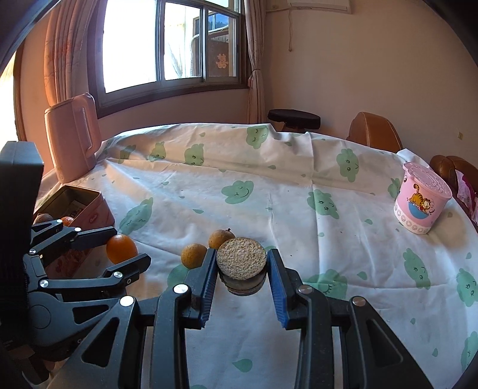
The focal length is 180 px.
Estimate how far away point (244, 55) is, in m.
1.65
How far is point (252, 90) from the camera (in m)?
1.92
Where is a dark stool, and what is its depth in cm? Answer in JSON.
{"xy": [296, 120], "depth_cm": 168.3}
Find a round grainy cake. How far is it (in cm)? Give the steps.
Position in the image: (239, 257)
Opposite edges: (216, 258), (266, 258)
Size in the image = 266 - 216 = 50 px
True size ≈ 3.0 cm
Depth = focal length · true size / size in the image = 180 · 3.0 / 50 = 10.8 cm
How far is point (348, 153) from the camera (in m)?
0.28
